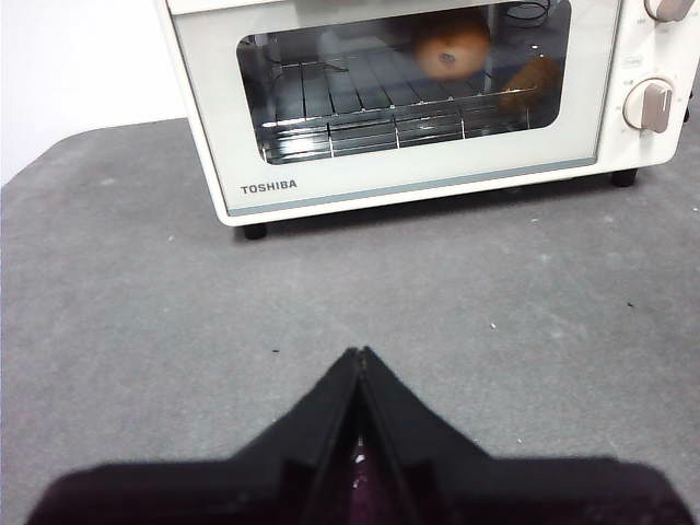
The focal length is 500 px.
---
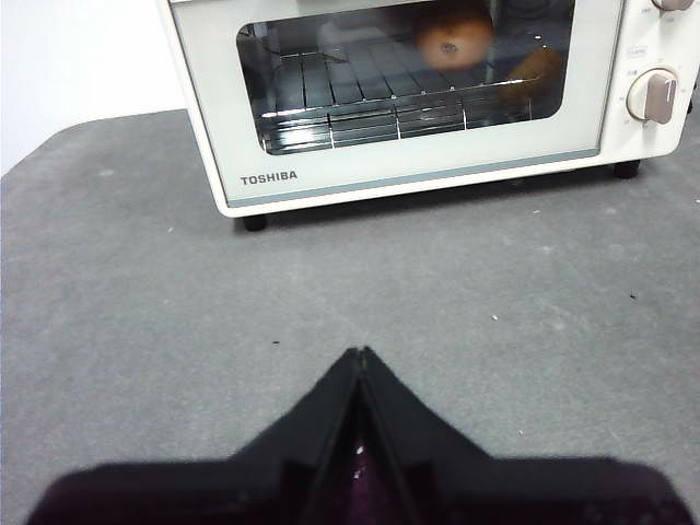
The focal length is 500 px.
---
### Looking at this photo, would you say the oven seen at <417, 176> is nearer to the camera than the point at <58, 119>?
yep

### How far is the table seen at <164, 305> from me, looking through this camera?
35.0 cm

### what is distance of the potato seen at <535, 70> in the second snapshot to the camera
35.1 cm

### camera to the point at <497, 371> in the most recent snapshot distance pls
26.9 cm

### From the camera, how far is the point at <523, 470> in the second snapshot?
5.5 cm

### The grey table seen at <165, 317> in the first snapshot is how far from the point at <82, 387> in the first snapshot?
6.8 cm

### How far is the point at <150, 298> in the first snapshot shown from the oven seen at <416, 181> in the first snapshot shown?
22.0 cm

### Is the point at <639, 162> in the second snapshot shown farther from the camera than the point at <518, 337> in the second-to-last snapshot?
yep

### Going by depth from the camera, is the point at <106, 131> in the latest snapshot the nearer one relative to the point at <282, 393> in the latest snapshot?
nope

